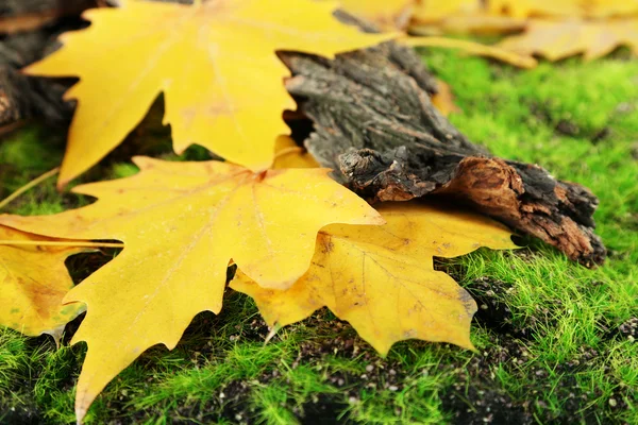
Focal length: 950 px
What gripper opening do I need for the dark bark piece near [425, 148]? 59 mm
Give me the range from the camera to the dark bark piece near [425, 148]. 442 mm
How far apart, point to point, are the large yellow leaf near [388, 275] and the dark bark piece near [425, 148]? 81 mm
